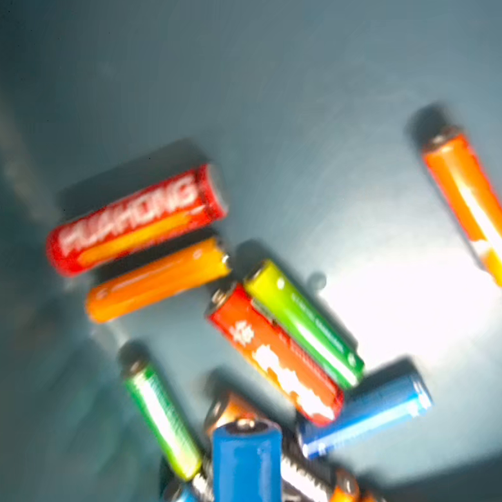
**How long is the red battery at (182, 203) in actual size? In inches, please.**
approximately 1.9 inches

